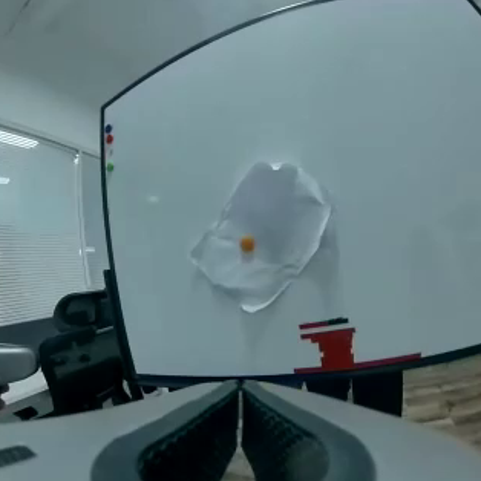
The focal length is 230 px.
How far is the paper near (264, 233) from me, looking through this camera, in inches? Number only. 18.1
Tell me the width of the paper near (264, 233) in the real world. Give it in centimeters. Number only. 29.3
